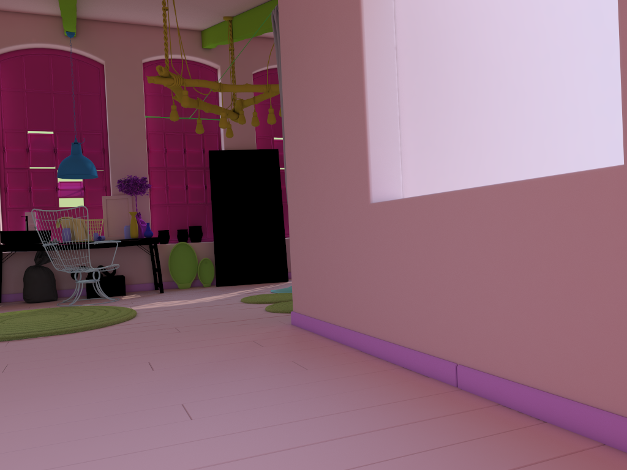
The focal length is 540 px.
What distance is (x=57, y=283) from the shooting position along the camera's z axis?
795cm

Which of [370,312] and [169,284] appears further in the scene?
[169,284]

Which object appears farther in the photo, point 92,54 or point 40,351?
point 92,54

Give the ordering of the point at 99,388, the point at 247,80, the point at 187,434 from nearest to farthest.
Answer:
the point at 187,434 → the point at 99,388 → the point at 247,80

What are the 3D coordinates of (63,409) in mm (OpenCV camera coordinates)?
(-1155, 780, 2513)

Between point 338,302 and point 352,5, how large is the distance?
6.30 feet

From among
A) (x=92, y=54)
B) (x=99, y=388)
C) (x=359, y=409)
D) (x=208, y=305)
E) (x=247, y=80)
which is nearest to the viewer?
(x=359, y=409)

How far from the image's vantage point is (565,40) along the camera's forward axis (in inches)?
158

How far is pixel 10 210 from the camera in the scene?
7.91 metres

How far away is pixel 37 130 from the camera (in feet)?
26.4

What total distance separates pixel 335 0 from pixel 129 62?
5.78 meters

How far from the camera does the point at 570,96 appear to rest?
402 centimetres

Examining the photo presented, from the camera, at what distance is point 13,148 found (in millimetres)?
7927

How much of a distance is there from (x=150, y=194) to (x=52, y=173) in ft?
4.69

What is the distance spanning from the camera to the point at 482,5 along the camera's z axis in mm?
3707

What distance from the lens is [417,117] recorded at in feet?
11.5

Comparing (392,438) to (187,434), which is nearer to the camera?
(392,438)

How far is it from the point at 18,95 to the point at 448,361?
25.5 ft

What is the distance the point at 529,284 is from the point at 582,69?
2.70 m

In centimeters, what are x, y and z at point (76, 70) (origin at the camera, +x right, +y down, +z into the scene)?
(-360, -260, 827)

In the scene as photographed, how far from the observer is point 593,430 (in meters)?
1.87

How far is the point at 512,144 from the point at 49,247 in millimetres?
6099

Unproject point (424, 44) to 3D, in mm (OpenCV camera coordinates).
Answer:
(720, -1273, 3519)
